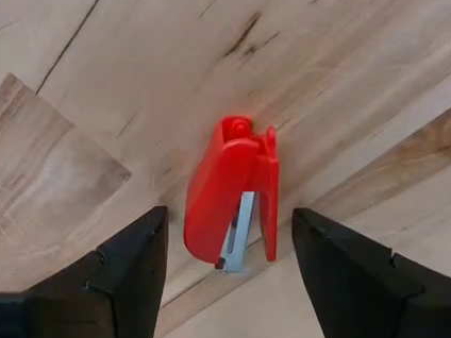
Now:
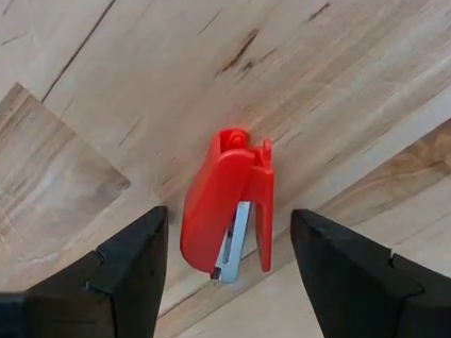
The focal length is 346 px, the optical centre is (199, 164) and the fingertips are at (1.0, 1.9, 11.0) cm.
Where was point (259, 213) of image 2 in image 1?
[263, 202]
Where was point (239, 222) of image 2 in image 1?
[243, 213]
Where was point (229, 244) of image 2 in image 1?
[233, 235]
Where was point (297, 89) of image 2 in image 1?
[302, 74]
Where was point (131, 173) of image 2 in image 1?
[131, 164]
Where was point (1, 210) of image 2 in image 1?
[0, 204]
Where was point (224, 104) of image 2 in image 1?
[227, 90]
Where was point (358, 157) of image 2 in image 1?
[365, 143]
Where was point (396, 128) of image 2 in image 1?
[404, 112]
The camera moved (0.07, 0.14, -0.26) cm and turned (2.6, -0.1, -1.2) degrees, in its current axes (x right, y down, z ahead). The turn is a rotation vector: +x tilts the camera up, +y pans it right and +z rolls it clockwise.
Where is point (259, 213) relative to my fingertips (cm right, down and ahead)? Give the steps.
Same point in image 1: (263, 202)
Lens distortion: small
Corrected for the turn = (263, 202) rotated by (-2.6, 0.1, 1.2) degrees = (263, 219)
Parallax in y = 219 - 213 = 6 px, too small to triangulate
Depth by eye ≈ 9.3 cm
Right of the camera = (x - centre x) * depth / focal length = (259 - 199) * 9.3 / 346 = 1.6 cm
Down from the camera = (y - centre y) * depth / focal length = (213 - 164) * 9.3 / 346 = 1.3 cm
From the fingertips = (right, down, depth) - fingertips = (1.6, 1.3, 9.3) - (1.0, 1.9, 11.0) = (0.6, -0.6, -1.7) cm
Would the fingertips close on that exact spot? maybe
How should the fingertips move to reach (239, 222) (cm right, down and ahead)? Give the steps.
Same point in image 1: (243, 213)
Lens distortion: small
Corrected for the turn = (243, 213) rotated by (-2.6, 0.1, 1.2) degrees = (243, 230)
Parallax in y = 230 - 222 = 8 px, too small to triangulate
Depth by eye ≈ 9.3 cm
Right of the camera = (x - centre x) * depth / focal length = (239 - 199) * 9.3 / 346 = 1.1 cm
Down from the camera = (y - centre y) * depth / focal length = (222 - 164) * 9.3 / 346 = 1.6 cm
From the fingertips = (right, down, depth) - fingertips = (1.1, 1.6, 9.3) - (1.0, 1.9, 11.0) = (0.1, -0.3, -1.7) cm
Would the fingertips close on that exact spot? yes
